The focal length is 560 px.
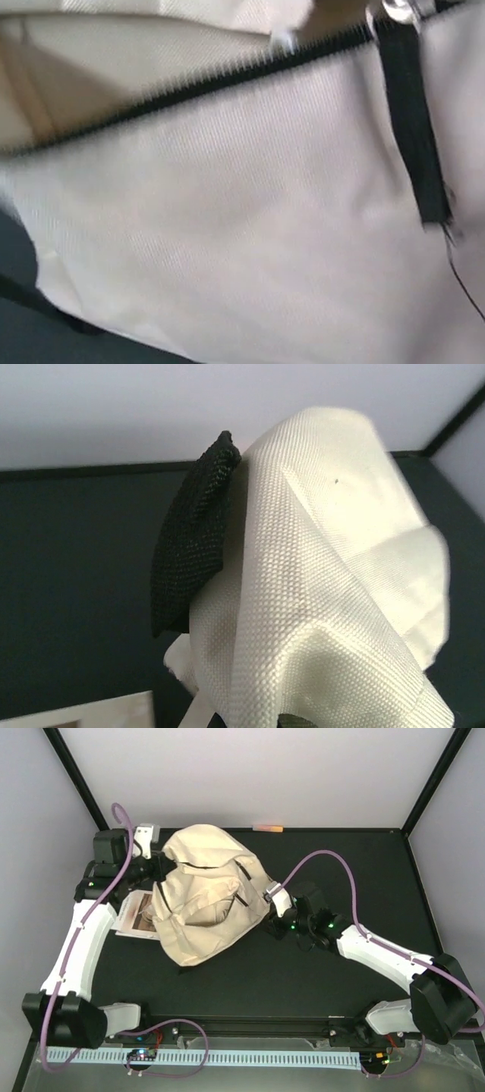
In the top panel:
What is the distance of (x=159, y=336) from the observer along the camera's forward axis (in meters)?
0.215

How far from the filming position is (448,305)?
0.546 ft

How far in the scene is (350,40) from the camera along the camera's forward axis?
0.468 feet

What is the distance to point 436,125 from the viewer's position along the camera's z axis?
14.2 centimetres

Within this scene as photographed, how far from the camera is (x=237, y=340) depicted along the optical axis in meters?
0.198

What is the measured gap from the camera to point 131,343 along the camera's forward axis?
299 millimetres

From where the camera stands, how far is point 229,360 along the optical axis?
0.205 metres

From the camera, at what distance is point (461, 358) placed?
0.562ft
